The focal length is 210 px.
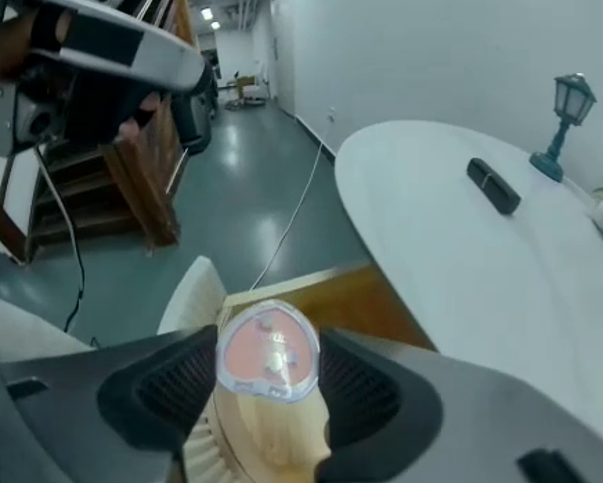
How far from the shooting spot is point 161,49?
0.06 meters

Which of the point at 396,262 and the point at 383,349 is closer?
the point at 383,349

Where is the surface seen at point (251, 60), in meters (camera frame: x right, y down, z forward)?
(-0.974, -3.931, 3.513)

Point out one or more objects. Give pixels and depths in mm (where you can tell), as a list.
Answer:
- round pink makeup compact [267, 353]: 100 mm
- small lamp [569, 107]

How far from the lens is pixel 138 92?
0.262ft

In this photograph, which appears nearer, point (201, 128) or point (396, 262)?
point (396, 262)

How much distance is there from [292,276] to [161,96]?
978 millimetres

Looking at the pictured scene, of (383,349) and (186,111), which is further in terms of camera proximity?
(186,111)

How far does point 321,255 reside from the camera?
1.14m

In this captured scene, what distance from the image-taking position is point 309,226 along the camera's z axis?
50.19 inches

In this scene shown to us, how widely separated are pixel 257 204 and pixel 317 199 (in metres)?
0.42

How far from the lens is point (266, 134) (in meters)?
2.30

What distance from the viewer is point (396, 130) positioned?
29.8 centimetres

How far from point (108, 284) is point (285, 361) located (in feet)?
4.21

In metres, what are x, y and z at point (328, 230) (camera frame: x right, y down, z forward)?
(0.163, -0.066, 1.264)

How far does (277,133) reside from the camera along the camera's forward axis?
233.8 cm

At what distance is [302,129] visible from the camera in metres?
2.46

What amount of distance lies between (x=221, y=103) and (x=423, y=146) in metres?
4.43
